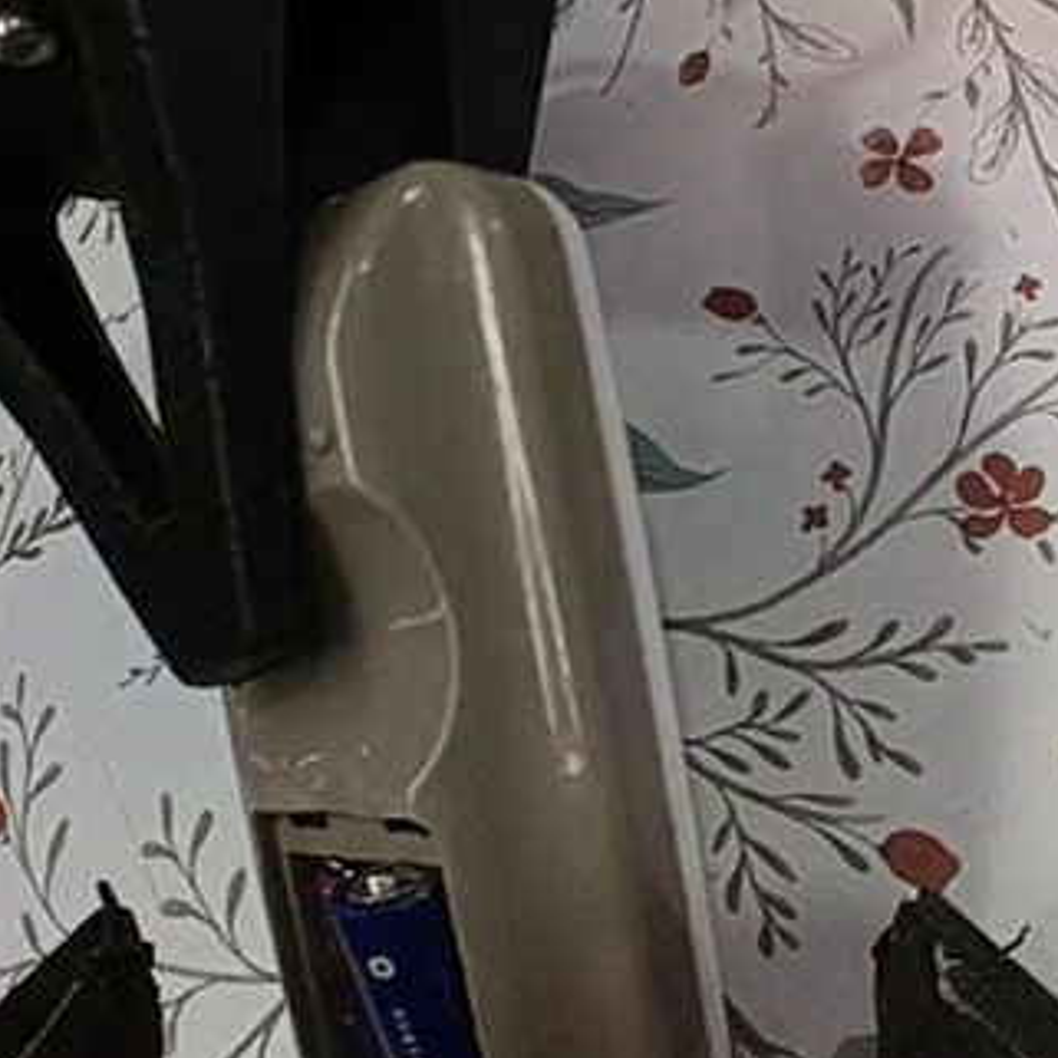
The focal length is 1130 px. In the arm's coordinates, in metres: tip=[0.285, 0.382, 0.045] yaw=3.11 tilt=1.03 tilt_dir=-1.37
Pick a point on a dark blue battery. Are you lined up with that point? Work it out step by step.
Dark blue battery: at (387, 911)
Going straight down, the gripper lands at: (514, 960)
Error right in the picture: about -0.006 m
Error up in the picture: about 0.004 m
Picture right, in the arm's axes = (cos(yaw), sin(yaw)) = (cos(3.11), sin(3.11)) = (-1.000, 0.032)
Picture up, in the arm's axes = (-sin(yaw), cos(yaw)) = (-0.032, -1.000)
Move = error right * picture right + error up * picture up = -0.006 * (-1.000, 0.032) + 0.004 * (-0.032, -1.000) = (0.006, -0.004) m
New position = tip + move = (0.285, 0.382) + (0.006, -0.004) = (0.291, 0.378) m
Length of the move = sqrt(0.006^2 + (-0.004)^2) = 0.007 m
Lined up (within 0.02 m)? 0.007 < 0.02, so yes
